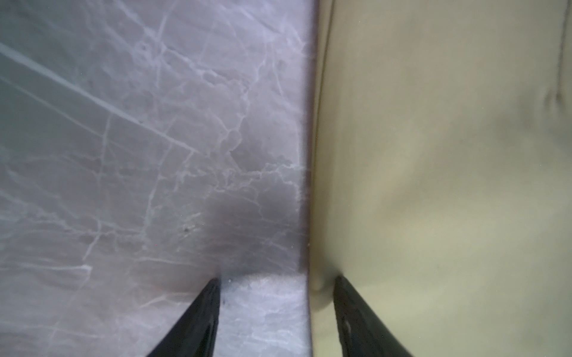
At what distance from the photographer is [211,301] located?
0.077m

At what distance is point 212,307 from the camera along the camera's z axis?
7.6 centimetres

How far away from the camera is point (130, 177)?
0.268 feet

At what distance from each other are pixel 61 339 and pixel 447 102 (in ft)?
0.661

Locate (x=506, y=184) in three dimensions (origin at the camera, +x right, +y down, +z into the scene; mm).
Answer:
(101, 4, 89)

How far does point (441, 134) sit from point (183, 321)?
0.385 feet

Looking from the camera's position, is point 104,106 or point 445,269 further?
point 445,269

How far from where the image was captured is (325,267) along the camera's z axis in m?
0.099

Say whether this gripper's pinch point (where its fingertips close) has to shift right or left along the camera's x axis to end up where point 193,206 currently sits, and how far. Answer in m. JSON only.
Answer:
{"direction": "left", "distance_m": 0.036}

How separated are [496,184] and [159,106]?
0.145m

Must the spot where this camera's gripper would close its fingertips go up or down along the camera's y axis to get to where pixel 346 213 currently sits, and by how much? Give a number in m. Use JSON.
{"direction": "up", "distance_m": 0.034}

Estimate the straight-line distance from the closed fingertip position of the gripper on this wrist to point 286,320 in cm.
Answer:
2.5

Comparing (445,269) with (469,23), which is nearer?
(469,23)

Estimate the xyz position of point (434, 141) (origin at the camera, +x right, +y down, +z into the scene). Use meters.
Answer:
(0.065, -0.013, 0.083)

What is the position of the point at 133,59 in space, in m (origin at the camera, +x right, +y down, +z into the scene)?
(-0.052, -0.039, 0.072)

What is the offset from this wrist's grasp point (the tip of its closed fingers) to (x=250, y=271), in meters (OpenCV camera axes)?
(-0.013, -0.007, 0.003)

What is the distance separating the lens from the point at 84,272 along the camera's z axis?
9.0cm

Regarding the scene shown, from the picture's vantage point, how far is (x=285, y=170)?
0.283ft

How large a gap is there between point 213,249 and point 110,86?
0.239ft

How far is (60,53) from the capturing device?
70 millimetres

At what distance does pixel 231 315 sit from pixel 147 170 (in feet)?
0.254

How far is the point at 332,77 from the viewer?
7.8 centimetres

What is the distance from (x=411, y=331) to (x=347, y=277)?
4.9 cm

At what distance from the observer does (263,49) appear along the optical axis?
2.93 inches
